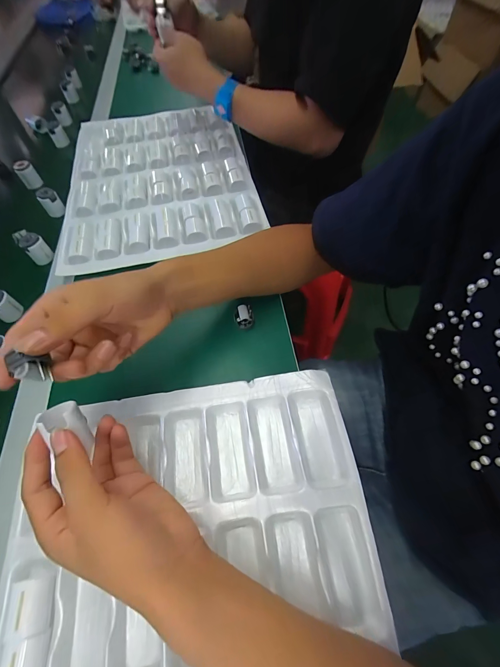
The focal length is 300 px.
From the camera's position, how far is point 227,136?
59.2 centimetres

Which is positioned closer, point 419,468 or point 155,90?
point 419,468

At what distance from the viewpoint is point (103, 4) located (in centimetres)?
101.2

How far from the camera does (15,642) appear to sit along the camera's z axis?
22.5cm

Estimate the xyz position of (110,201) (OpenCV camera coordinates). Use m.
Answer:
(-0.224, -0.212, 0.484)

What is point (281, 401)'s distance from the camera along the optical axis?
32.4 centimetres

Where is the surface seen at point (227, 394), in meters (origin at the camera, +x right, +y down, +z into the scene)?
(-0.025, 0.066, 0.326)

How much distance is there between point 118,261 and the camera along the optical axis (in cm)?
43.3

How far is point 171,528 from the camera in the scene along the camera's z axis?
215mm

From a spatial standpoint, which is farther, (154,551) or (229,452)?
(229,452)

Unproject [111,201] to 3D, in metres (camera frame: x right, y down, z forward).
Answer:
(-0.223, -0.212, 0.486)

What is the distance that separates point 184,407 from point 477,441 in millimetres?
284

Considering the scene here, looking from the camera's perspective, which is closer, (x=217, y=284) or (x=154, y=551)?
(x=154, y=551)

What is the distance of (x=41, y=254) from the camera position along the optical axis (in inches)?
18.09

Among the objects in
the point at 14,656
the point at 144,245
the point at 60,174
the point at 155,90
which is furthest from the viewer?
the point at 60,174

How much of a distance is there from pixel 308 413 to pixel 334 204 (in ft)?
0.82

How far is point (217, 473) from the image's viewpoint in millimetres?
293

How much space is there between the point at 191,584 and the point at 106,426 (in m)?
0.13

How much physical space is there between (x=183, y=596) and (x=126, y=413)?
0.18 metres

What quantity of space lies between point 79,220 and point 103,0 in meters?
1.10

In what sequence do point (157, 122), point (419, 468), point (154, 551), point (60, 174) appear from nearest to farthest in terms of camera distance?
1. point (154, 551)
2. point (419, 468)
3. point (157, 122)
4. point (60, 174)

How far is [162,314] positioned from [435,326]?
285 mm

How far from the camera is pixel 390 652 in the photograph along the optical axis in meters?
0.22
